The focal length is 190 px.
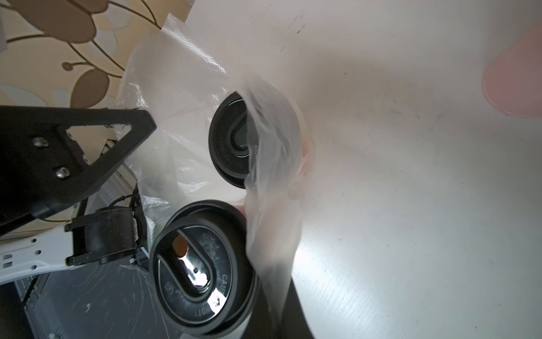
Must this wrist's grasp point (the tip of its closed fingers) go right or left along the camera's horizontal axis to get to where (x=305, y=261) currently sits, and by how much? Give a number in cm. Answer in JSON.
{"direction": "right", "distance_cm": 5.0}

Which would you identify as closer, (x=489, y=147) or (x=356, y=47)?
(x=489, y=147)

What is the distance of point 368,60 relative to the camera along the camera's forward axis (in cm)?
31.5

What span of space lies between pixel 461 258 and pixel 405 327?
115 millimetres

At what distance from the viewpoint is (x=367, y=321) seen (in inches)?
10.85

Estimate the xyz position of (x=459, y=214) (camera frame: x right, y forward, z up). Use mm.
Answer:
(246, 252, -60)

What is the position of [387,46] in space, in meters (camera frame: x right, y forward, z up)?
(0.182, 0.308, 0.182)

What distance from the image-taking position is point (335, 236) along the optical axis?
30.3 centimetres

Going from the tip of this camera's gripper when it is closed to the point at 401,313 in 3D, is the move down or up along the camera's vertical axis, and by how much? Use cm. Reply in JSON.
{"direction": "down", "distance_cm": 14.0}

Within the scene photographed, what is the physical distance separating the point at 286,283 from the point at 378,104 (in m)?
0.307

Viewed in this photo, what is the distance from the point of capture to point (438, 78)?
0.913 feet

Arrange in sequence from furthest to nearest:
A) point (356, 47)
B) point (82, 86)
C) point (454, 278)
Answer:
point (82, 86), point (356, 47), point (454, 278)

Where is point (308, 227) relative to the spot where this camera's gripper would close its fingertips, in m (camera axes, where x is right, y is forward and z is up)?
(0.056, 0.223, -0.045)

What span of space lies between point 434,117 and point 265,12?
1.200ft

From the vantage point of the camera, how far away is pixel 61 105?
17.74 inches

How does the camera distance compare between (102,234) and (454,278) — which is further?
(102,234)

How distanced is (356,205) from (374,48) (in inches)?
9.59

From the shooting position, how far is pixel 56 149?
0.451 ft

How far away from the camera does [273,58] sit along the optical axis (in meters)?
0.378

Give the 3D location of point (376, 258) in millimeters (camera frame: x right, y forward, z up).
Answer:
(150, 280, -127)

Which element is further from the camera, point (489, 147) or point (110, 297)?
point (110, 297)

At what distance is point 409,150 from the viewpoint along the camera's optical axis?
0.921 ft

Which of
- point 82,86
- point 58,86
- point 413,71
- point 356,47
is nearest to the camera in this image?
point 413,71

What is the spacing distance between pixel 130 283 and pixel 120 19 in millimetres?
582

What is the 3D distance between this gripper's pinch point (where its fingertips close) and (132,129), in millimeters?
162

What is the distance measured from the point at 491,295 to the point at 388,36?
364 millimetres

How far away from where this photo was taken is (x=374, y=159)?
295 millimetres
